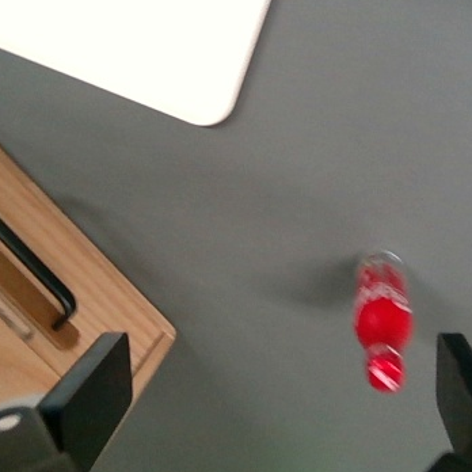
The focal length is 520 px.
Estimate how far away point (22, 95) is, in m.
0.56
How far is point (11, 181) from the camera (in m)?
0.56
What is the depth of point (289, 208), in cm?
56.9
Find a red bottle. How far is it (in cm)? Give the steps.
Position in the image: (383, 316)
Endpoints: (354, 322), (411, 322)
Span in pixels = 411 - 354 = 57 px
True span ~ 5.0 cm
Distance = focal length * true span / span in pixels = 520 * 5.0 / 57 = 45.6 cm
